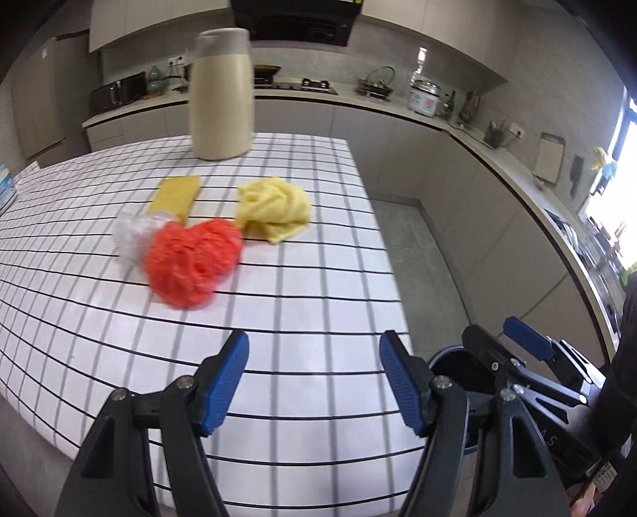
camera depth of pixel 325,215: 32.5 centimetres
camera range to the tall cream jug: 31.2 centimetres
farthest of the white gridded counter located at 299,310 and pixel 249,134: pixel 249,134
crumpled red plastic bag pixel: 193,263
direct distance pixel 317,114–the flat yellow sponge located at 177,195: 144.1 centimetres
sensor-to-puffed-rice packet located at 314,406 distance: not in the image
